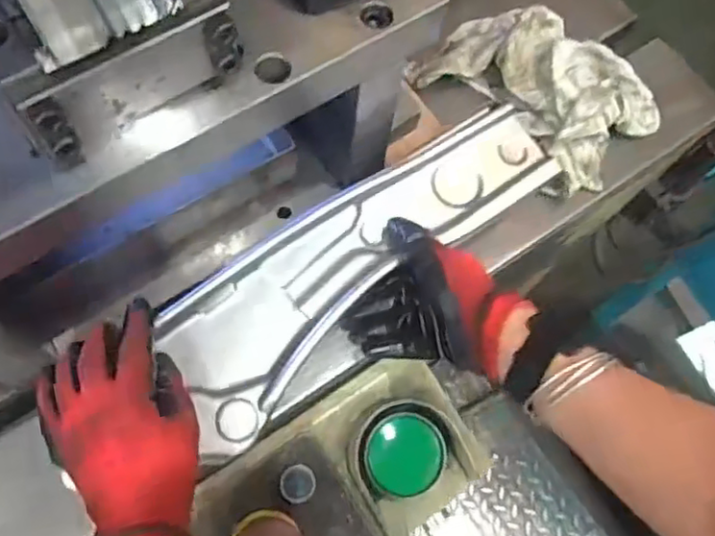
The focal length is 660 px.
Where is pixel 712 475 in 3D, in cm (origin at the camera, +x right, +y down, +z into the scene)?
(17.6, 10.3, 32.9)

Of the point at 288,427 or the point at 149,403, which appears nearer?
the point at 149,403

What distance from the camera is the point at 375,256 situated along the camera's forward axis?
0.52 m

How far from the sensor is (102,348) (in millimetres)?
442

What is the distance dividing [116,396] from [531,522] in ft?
3.51

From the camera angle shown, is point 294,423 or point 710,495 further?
point 294,423

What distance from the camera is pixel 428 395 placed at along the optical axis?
0.58m

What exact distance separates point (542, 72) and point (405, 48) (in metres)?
0.23

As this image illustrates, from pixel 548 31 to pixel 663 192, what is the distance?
240 millimetres

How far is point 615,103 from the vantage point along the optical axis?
24.20 inches

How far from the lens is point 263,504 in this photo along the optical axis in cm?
54.3

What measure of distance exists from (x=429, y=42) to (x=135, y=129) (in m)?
0.21

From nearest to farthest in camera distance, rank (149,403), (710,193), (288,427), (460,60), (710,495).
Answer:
(710,495) < (149,403) < (288,427) < (460,60) < (710,193)

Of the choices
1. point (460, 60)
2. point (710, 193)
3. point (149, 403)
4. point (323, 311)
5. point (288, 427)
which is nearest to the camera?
point (149, 403)

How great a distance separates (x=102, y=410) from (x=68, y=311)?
0.400ft

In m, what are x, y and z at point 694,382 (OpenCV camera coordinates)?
(0.765, 0.261, 1.506)

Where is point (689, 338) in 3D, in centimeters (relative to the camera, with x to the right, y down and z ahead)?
(74.8, 15.9, 149.5)

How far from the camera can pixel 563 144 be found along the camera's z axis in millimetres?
611

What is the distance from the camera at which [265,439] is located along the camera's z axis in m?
0.54

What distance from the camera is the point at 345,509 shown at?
21.82 inches

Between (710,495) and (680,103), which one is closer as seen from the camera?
(710,495)

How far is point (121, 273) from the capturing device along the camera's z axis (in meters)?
0.51

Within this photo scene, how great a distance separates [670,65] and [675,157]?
10.3cm
